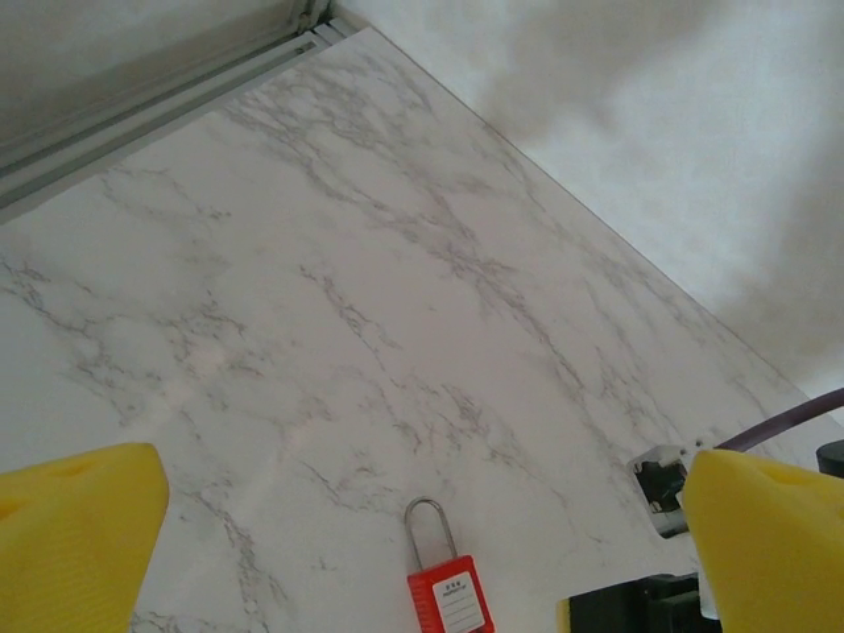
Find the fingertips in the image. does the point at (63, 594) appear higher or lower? Lower.
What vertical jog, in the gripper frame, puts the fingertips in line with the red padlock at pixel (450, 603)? Down by 0.221 meters.
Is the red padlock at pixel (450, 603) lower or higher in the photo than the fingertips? Lower.
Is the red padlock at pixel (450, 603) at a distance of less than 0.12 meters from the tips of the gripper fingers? No.
